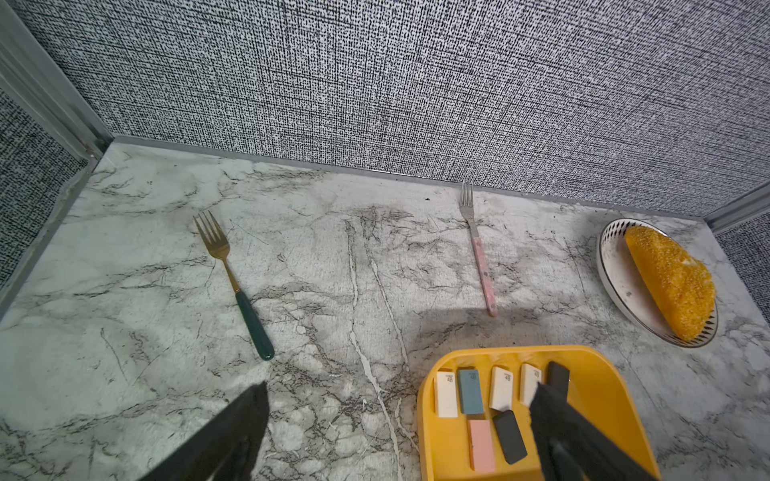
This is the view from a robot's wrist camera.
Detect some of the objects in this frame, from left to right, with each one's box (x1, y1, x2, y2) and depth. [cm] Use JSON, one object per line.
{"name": "fork with green handle", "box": [194, 211, 275, 360], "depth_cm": 33.7}
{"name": "yellow tray", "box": [417, 346, 661, 481], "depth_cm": 33.5}
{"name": "white domino block", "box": [434, 371, 458, 418], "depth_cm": 30.8}
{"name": "blue domino block", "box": [457, 369, 484, 415], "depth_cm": 31.5}
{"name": "fork with pink handle", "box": [460, 182, 498, 317], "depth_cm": 45.4}
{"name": "pink domino block", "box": [468, 420, 495, 473], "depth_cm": 29.1}
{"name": "white domino block", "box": [489, 367, 513, 412], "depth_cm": 32.3}
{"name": "black domino block", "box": [545, 362, 570, 399], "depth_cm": 33.4}
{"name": "white plate", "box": [597, 218, 718, 348], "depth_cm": 44.2}

